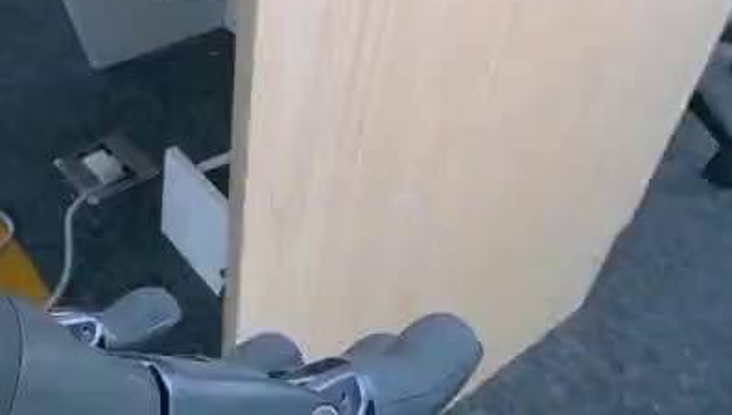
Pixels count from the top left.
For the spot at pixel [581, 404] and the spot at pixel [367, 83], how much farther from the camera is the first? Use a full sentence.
Seen from the camera, the spot at pixel [581, 404] lies further off than the spot at pixel [367, 83] by about 519 mm.

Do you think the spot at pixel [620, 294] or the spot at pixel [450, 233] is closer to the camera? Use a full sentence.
Depth-wise, of the spot at pixel [620, 294] and the spot at pixel [450, 233], the nearer is the spot at pixel [450, 233].

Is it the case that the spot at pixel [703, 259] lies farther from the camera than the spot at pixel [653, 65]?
Yes.

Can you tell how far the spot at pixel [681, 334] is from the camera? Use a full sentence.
From the viewpoint of this photo, the spot at pixel [681, 334] is 1075 mm away.

